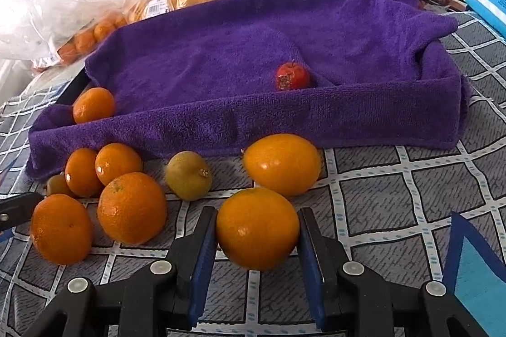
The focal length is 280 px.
In image terms, the vertical direction the purple towel near (x=189, y=77) must move to reach the orange near (x=257, y=225) is down.
the orange near (x=257, y=225) is the destination; in depth from the camera, the purple towel near (x=189, y=77) goes closer
